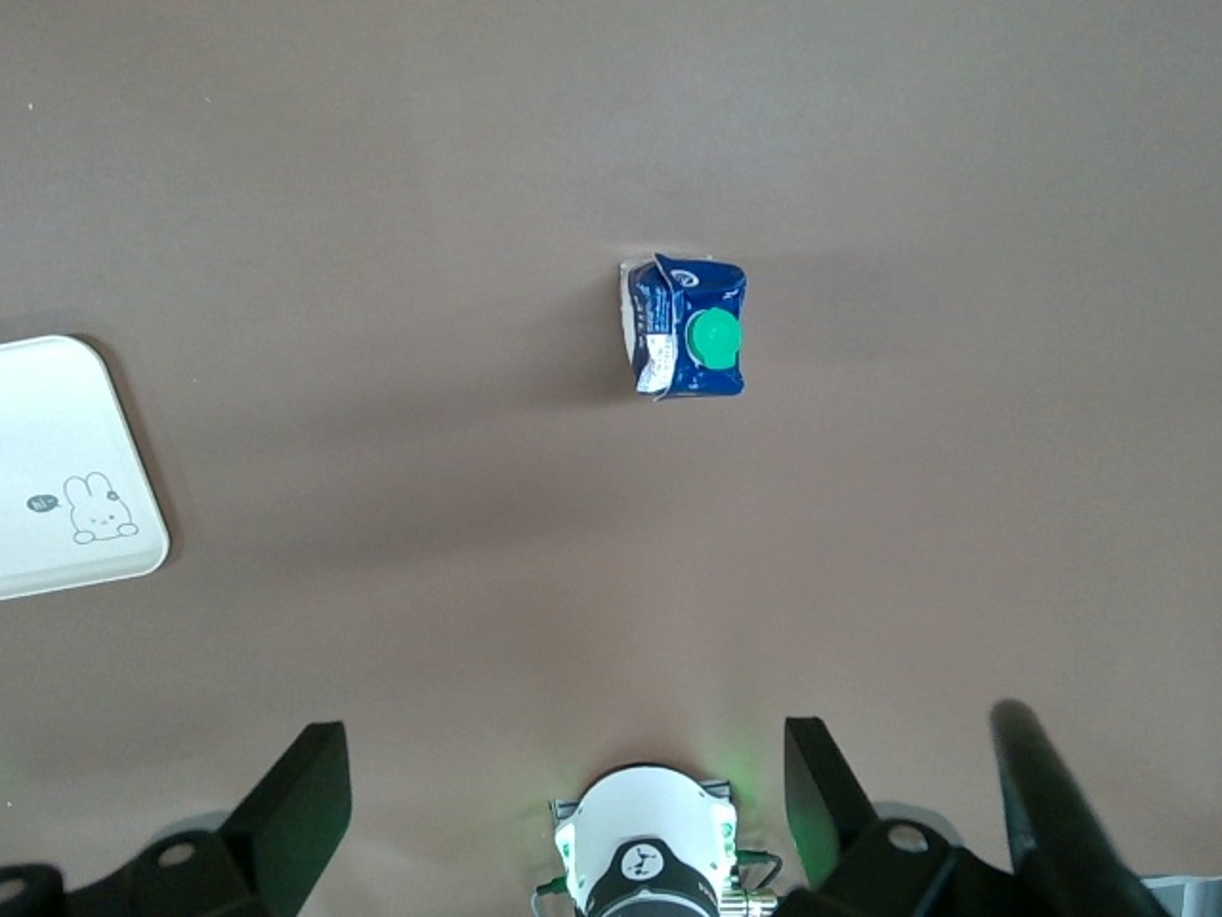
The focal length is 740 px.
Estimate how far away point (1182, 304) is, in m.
0.622
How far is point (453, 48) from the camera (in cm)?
55.8
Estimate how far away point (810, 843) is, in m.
0.127
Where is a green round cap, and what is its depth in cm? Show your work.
Pixel: (715, 333)
Opposite edges: (714, 308), (714, 369)
Apparent size = 369 - 308 = 61 px
True size ~ 3.6 cm
Depth = focal length * true size / apparent size = 740 * 3.6 / 61 = 43.7 cm
